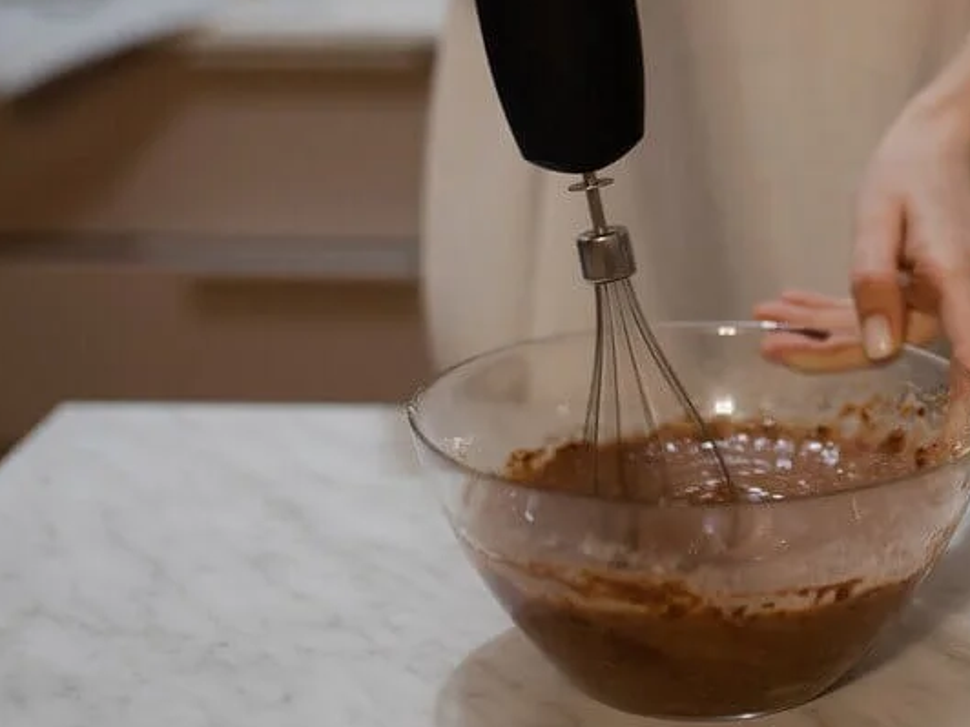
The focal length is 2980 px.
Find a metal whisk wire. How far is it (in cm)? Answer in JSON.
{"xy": [633, 378], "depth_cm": 113.6}
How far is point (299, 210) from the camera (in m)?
2.21
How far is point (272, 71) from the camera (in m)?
2.18
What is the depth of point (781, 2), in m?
1.43
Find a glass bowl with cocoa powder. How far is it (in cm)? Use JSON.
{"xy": [699, 529], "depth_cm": 95.6}
